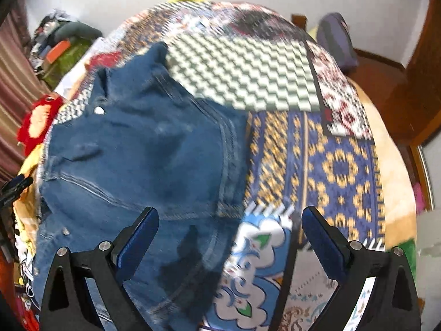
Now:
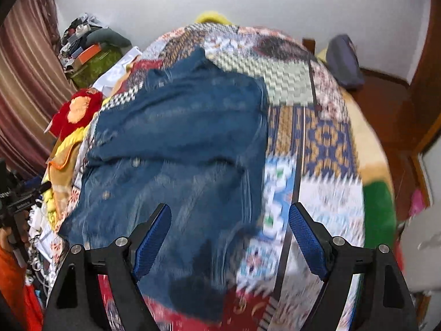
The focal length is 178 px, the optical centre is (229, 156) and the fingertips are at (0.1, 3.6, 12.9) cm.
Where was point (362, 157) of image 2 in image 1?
[389, 205]
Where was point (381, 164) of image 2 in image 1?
[411, 216]
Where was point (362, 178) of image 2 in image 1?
[387, 242]
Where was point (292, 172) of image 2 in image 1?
[285, 238]
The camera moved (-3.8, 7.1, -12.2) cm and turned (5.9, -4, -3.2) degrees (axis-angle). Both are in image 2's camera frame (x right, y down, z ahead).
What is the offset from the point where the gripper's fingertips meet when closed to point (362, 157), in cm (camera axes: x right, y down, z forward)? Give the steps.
Match in image 1: (389, 205)
Lens distortion: too large to triangulate
Depth by eye ~ 23.3 cm
Right of the camera ~ 21.8 cm
Down from the camera ~ 0.2 cm
From the fingertips = (right, down, depth) - fingertips = (21.8, 0.2, 23.3) - (0.1, 3.6, 12.9) = (21.7, -3.4, 10.4) cm
Is that point where the fingertips would close? no
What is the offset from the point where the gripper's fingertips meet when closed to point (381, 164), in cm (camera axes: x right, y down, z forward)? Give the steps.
Match in image 1: (411, 216)
Lens distortion: too large to triangulate
Depth by eye ~ 21.0 cm
Right of the camera ~ 24.6 cm
Down from the camera ~ 1.3 cm
From the fingertips = (right, down, depth) - fingertips = (24.6, 1.3, 21.0) - (0.1, 3.6, 12.9) = (24.5, -2.3, 8.1) cm
Is that point where the fingertips would close? no
